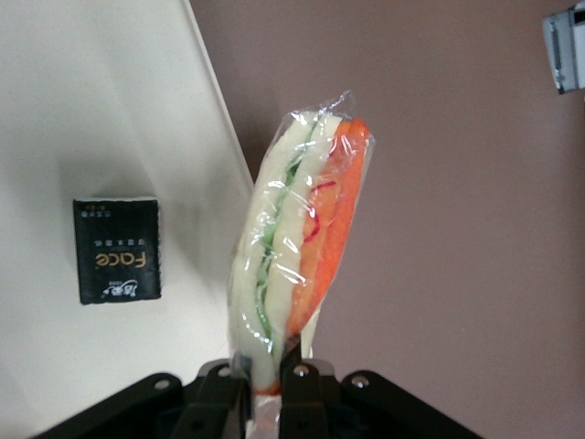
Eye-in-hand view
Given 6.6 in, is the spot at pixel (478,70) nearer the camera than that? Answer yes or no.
No

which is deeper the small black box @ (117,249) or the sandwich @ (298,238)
small black box

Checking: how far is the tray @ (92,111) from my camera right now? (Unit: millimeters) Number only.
254

